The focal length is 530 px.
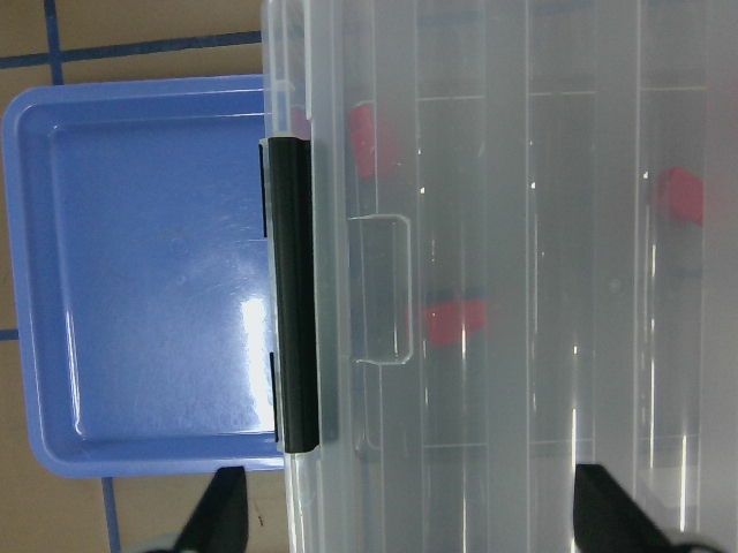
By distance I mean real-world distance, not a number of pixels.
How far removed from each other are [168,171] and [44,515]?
1.108 feet

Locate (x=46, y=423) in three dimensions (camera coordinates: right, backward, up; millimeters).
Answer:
(-285, -463, -129)

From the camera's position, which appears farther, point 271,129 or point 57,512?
point 57,512

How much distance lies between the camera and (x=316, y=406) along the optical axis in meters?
0.307

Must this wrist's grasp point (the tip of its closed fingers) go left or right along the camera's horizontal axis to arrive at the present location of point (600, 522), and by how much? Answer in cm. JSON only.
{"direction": "right", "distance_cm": 4.3}

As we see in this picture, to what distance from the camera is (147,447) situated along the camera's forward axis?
1.560ft

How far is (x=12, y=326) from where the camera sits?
480mm

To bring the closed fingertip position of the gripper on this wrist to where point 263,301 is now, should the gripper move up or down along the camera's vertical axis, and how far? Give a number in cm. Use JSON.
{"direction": "up", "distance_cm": 3.6}

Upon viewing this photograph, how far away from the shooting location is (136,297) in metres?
0.476

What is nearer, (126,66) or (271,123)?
(271,123)

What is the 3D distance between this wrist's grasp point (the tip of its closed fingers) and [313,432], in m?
0.156

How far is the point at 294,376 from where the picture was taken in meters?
0.302

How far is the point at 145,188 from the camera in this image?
1.545ft

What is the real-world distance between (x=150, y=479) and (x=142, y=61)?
37.5 centimetres

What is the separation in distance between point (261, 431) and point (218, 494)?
0.370 metres

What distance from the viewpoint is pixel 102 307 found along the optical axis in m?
0.476

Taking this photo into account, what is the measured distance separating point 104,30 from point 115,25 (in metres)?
0.011

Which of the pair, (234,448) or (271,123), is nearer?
(271,123)

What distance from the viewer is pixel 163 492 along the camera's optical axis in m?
0.485

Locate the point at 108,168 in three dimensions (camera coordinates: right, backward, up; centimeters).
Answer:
(-23.4, -47.0, 9.5)

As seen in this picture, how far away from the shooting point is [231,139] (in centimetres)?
46.8

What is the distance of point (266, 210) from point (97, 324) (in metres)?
0.265

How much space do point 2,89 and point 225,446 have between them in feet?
1.227

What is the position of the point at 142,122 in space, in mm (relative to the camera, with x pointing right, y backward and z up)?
(-202, -466, 134)

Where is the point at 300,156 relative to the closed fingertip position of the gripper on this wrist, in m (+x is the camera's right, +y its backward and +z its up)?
(-0.053, -0.139, 0.126)
